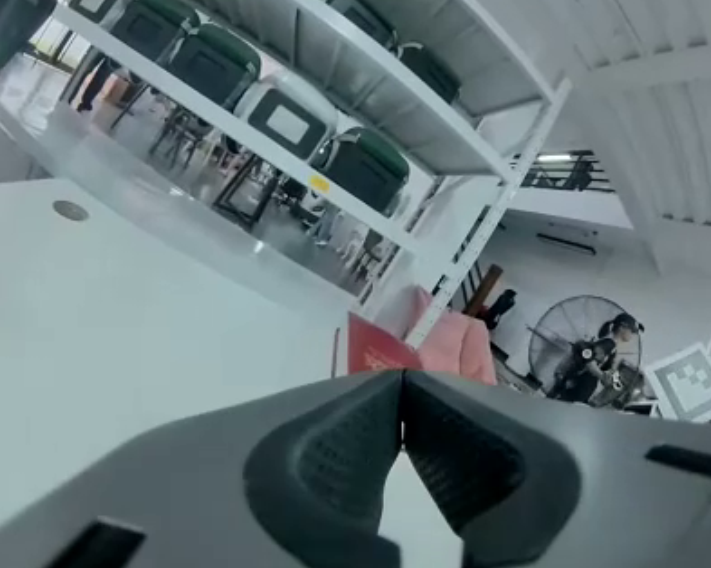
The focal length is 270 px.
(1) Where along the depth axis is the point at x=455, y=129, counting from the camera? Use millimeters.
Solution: about 848 mm
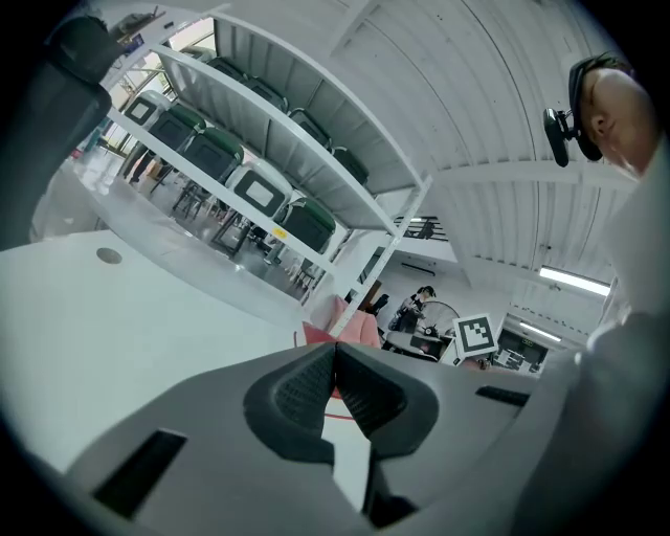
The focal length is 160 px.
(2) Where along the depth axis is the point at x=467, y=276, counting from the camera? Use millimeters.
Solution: about 3455 mm
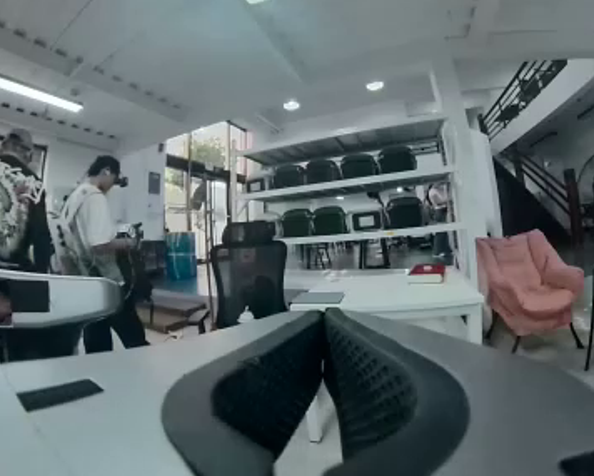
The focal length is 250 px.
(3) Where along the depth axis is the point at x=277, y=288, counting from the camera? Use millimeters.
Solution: about 1941 mm
